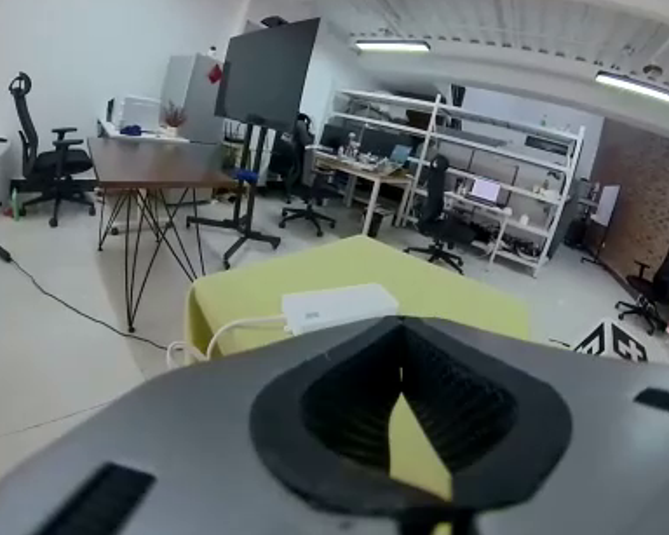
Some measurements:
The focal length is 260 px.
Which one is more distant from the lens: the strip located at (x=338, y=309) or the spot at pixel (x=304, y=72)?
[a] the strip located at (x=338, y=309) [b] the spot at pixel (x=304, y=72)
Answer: [b] the spot at pixel (x=304, y=72)
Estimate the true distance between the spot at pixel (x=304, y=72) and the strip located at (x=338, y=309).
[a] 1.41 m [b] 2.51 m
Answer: [a] 1.41 m
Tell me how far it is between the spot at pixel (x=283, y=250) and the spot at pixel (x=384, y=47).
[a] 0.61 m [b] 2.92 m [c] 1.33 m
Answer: [b] 2.92 m
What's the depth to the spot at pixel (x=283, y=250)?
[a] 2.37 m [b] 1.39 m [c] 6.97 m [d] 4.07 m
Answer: [a] 2.37 m
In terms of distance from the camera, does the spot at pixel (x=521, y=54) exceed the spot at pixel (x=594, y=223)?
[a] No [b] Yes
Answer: [a] No
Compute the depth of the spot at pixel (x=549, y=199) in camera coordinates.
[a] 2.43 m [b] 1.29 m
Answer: [a] 2.43 m
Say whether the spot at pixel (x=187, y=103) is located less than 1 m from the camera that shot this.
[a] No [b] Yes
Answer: [a] No
